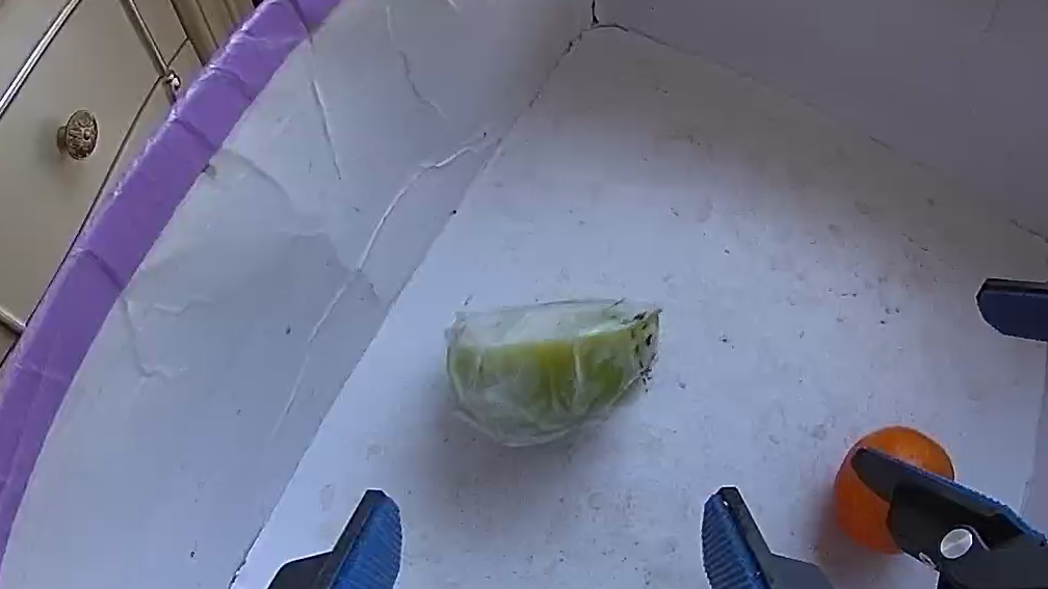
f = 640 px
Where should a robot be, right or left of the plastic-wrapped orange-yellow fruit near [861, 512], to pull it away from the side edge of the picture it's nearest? left
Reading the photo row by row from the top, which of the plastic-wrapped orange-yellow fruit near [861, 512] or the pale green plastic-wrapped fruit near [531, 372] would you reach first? the pale green plastic-wrapped fruit
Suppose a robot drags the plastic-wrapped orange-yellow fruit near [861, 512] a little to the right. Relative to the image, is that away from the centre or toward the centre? away from the centre
